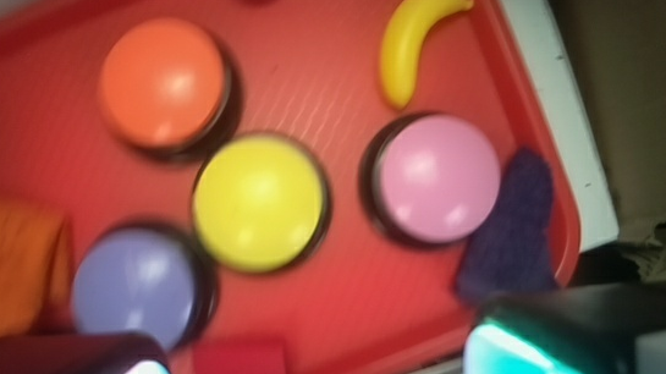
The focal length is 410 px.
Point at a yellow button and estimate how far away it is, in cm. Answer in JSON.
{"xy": [258, 202], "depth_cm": 22.5}
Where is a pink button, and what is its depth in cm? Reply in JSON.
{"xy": [438, 177], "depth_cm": 22.8}
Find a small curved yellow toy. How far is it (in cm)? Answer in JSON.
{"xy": [414, 33], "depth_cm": 24.6}
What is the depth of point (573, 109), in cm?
27.6
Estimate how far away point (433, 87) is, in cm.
26.5
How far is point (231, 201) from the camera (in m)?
0.23
